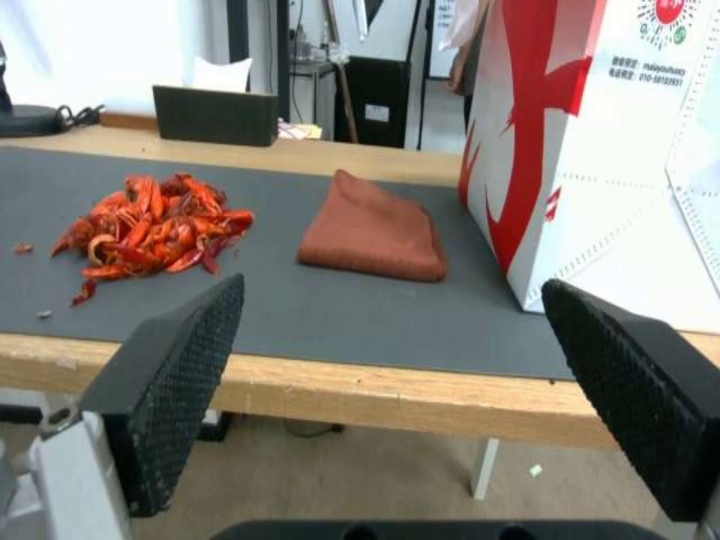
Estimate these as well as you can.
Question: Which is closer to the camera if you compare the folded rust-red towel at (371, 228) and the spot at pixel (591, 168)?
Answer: spot at pixel (591, 168)

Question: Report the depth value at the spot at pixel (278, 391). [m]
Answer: 0.248

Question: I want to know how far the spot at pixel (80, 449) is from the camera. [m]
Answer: 0.065

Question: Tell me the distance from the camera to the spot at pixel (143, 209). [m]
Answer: 0.404

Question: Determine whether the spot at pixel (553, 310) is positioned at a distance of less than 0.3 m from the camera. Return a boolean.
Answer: True

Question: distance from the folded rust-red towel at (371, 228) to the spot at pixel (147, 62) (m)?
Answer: 0.693

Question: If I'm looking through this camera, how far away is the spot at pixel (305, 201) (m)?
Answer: 0.520

